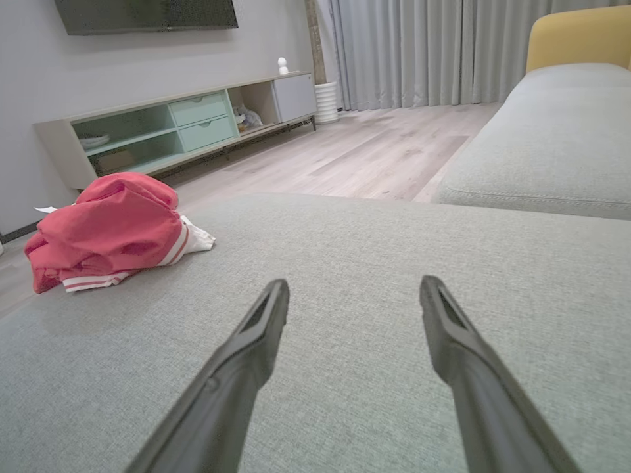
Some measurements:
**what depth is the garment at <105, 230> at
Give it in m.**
0.33 m

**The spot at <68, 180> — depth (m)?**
1.96 m

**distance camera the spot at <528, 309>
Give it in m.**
0.21 m

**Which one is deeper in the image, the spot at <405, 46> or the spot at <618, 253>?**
the spot at <405, 46>

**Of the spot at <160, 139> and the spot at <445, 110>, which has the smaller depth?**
the spot at <160, 139>

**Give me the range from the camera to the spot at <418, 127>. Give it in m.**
2.63 m

